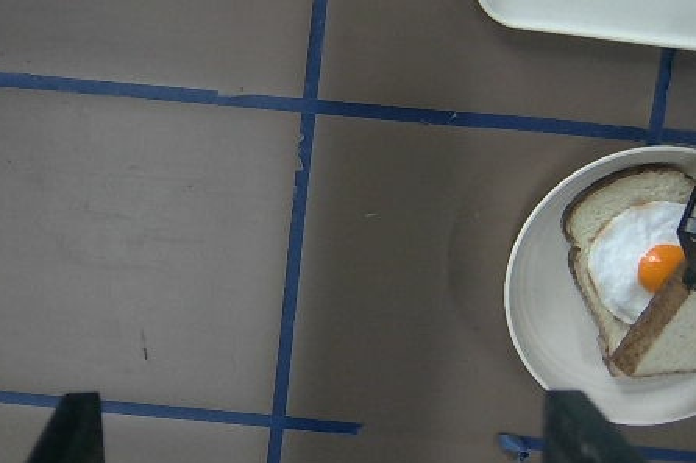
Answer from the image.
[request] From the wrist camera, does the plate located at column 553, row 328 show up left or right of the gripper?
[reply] right
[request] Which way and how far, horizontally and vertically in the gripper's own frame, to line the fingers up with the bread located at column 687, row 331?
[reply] right: 0.27 meters, then down: 0.10 meters
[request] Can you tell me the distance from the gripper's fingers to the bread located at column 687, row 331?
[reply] 0.42 meters
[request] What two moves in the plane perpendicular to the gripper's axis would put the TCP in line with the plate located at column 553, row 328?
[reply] right: 0.20 meters, then down: 0.11 meters
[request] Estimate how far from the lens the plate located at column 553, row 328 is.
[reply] 0.52 meters
